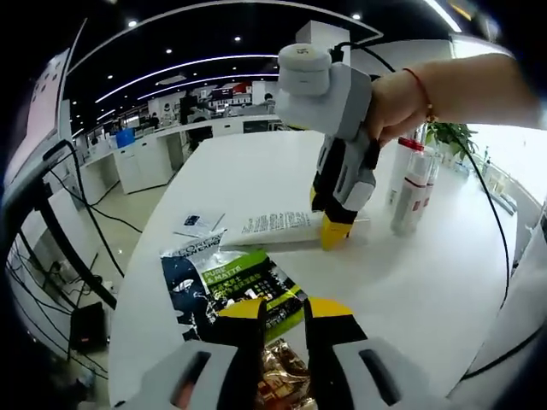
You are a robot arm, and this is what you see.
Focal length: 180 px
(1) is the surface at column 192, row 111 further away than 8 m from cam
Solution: no
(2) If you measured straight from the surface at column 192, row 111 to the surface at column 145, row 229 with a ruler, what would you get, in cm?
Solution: Estimated: 459.0 cm.
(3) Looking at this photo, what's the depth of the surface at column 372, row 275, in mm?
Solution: Close to 173 mm.
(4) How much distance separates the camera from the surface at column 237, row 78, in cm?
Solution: Estimated at 381.0 cm.
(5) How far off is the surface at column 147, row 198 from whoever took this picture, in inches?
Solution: 70.3 in.
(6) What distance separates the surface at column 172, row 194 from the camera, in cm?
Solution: 33.5 cm or so.
